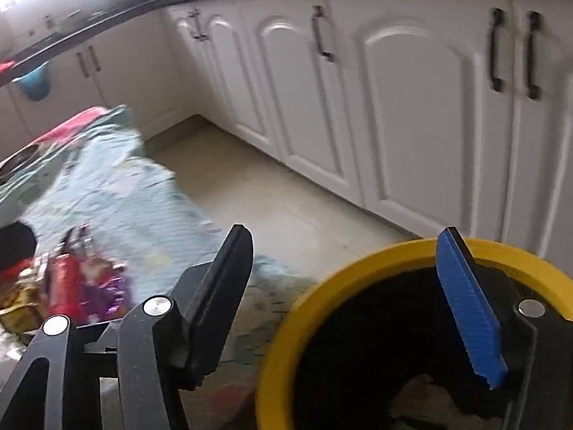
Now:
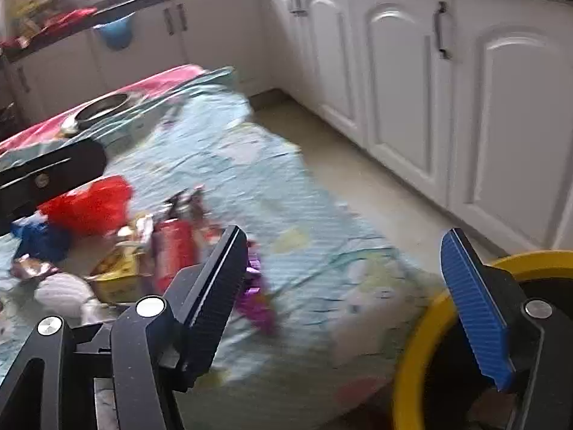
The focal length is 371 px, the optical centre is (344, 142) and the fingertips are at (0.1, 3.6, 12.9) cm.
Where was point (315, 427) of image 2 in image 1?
out of view
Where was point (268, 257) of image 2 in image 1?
[137, 279]
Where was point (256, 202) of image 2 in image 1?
[131, 230]
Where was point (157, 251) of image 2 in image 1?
[50, 284]
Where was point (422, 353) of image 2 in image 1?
[286, 358]
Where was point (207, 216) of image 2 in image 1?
[89, 249]
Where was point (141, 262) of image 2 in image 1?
[31, 294]
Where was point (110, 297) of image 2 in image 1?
[15, 328]
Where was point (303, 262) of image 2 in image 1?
[163, 280]
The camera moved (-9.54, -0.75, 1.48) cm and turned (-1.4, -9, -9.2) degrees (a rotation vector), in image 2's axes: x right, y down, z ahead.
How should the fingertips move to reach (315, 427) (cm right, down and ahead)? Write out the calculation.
Match in image 1: out of view, so can't triangulate
Depth ~ 22.9 cm
Right of the camera ~ -2.4 cm
Down from the camera ~ 22.6 cm
Offset = (right, down, depth) - fingertips = (-2.4, 22.6, 22.9) - (0.1, 3.6, 12.9) = (-2.5, 19.0, 10.0) cm
Between the fingers? no
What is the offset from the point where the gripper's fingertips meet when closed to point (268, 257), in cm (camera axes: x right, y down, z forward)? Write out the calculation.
Match in image 1: (137, 279)
Lens distortion: too large to triangulate
Depth ~ 29.9 cm
Right of the camera ~ -6.5 cm
Down from the camera ~ 9.8 cm
Offset = (right, down, depth) - fingertips = (-6.5, 9.8, 29.9) - (0.1, 3.6, 12.9) = (-6.6, 6.2, 17.0) cm
Between the fingers? no
